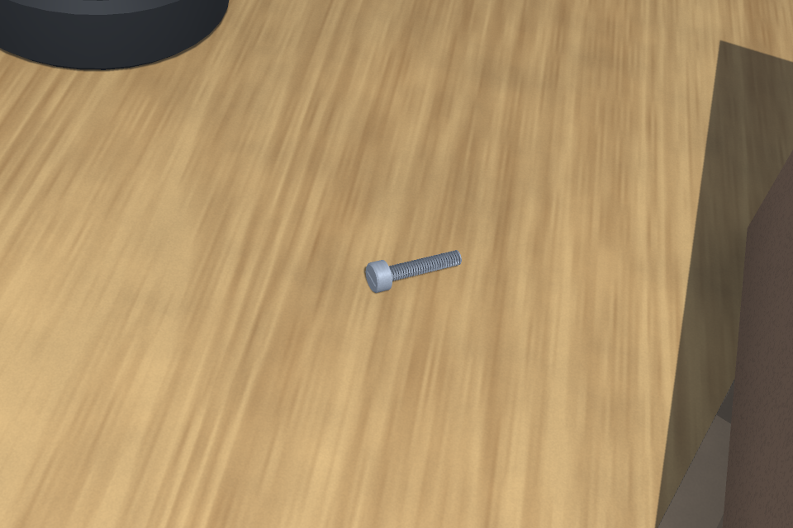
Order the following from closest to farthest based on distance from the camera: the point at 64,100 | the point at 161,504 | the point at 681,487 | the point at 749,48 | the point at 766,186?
1. the point at 161,504
2. the point at 681,487
3. the point at 64,100
4. the point at 766,186
5. the point at 749,48

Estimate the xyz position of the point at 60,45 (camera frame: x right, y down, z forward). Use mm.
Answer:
(-138, -90, 435)

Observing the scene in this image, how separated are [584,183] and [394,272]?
0.108m

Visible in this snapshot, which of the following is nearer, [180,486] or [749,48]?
[180,486]

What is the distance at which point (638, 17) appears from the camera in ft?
1.786

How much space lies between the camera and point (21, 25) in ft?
1.413

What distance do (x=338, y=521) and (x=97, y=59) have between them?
228mm

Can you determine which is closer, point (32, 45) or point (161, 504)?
point (161, 504)

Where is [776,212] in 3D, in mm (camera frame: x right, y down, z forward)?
(146, -20, 407)

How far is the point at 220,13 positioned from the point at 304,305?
165 millimetres

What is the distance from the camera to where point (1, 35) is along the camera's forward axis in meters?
0.439

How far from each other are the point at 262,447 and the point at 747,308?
19.2cm

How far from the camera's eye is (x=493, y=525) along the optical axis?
33.5 cm

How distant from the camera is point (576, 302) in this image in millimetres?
405

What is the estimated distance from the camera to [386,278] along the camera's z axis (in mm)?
385

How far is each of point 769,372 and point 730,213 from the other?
0.121 metres

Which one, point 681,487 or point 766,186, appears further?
point 766,186

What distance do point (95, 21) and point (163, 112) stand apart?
45 millimetres

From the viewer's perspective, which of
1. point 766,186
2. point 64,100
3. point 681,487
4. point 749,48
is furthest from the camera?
point 749,48

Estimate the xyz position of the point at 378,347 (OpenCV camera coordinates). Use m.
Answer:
(-0.006, 0.030, 0.375)

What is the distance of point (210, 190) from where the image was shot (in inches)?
16.28

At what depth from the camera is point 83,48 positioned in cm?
43.7

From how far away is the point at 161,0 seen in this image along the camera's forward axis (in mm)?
436
